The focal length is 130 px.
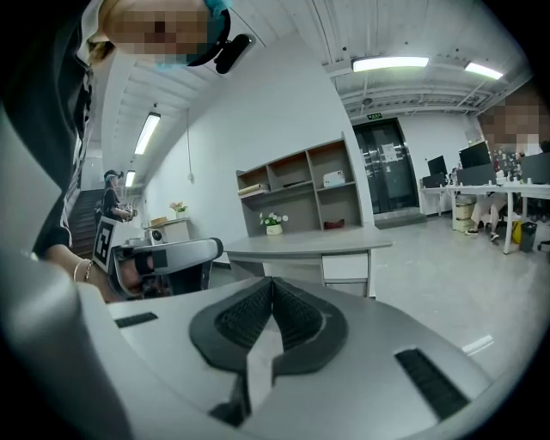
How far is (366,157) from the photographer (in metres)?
2.815

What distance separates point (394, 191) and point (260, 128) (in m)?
3.502

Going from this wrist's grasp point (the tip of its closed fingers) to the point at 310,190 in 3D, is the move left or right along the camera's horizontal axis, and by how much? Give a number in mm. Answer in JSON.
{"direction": "right", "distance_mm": 264}

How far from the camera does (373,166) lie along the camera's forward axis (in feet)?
9.076

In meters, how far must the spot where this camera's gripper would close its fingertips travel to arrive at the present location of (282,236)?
0.826

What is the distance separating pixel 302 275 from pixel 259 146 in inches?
47.93

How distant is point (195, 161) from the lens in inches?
60.86

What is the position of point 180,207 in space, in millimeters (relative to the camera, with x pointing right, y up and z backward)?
(-1404, 116, -1651)

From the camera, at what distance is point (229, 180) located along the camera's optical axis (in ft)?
4.236

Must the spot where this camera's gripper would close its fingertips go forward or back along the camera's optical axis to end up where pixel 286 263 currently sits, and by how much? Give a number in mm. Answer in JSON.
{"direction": "forward", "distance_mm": 554}

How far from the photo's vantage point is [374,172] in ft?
9.135

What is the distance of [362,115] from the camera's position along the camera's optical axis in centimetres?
222.7

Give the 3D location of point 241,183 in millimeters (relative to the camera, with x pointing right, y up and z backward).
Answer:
(-311, 288, -1127)

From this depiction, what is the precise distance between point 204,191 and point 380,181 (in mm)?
3832

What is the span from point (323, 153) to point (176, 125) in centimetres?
269.0

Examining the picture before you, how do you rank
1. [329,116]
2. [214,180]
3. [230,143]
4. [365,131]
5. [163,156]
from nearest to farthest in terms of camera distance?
[329,116], [230,143], [214,180], [163,156], [365,131]

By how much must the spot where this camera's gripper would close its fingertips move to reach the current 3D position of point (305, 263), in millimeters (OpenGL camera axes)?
(151, -184, -504)

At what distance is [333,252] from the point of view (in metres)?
0.502

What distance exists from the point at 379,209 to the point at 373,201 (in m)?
0.259

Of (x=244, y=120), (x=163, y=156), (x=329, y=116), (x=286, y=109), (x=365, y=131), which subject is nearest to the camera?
(x=329, y=116)

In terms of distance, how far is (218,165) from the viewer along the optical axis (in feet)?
4.400

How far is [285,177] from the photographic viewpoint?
1015mm

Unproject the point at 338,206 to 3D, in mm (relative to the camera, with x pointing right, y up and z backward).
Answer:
(439, 63, -870)

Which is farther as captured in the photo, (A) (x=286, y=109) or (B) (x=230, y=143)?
(B) (x=230, y=143)

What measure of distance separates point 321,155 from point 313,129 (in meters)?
0.228

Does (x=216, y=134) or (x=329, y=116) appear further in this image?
(x=216, y=134)
